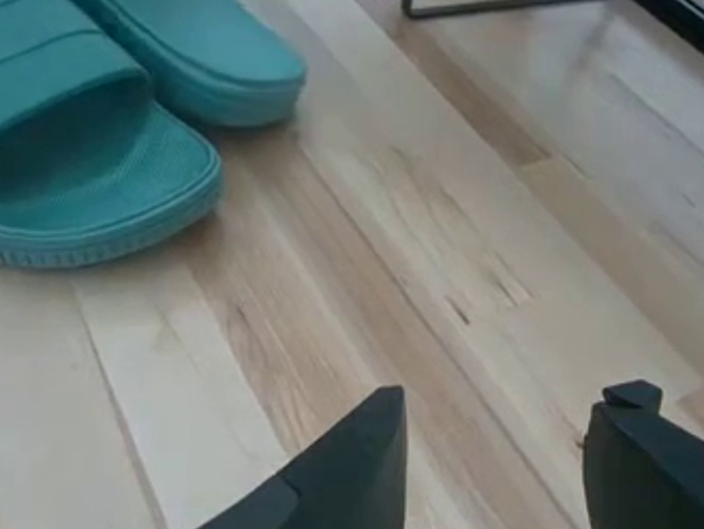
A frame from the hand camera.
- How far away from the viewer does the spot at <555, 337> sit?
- 29 cm.
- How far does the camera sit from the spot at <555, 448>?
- 26 cm.
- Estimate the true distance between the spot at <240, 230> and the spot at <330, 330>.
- 7 cm.
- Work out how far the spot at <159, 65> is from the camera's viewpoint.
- 34 cm.
